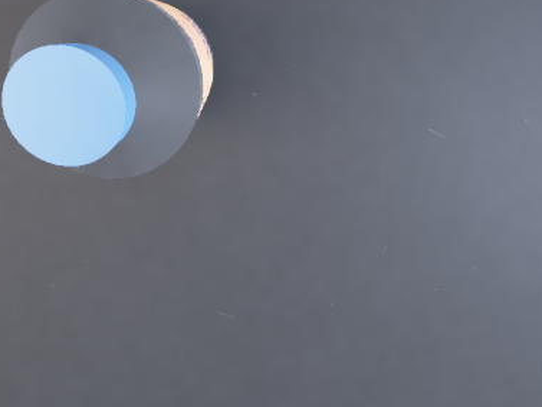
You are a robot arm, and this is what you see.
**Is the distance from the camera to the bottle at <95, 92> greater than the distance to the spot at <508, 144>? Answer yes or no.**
No.

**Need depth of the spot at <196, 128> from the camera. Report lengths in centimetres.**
26.4

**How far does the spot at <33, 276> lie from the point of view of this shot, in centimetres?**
28.6

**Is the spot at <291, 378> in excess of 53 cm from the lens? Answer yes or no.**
No.

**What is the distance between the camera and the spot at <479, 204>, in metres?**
0.288

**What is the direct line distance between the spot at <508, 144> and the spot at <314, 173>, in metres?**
0.106

